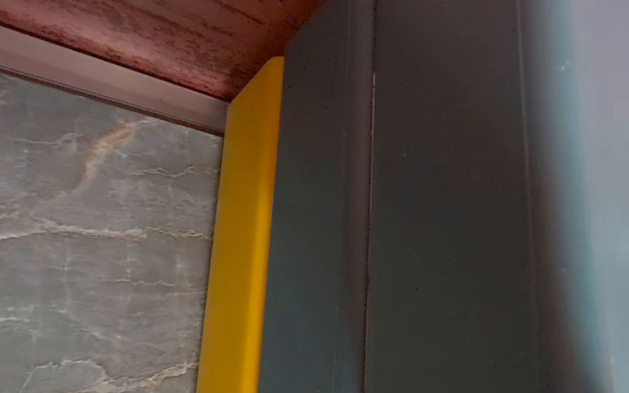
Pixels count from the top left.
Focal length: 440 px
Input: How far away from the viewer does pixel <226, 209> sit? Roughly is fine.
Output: Approx. 26cm.
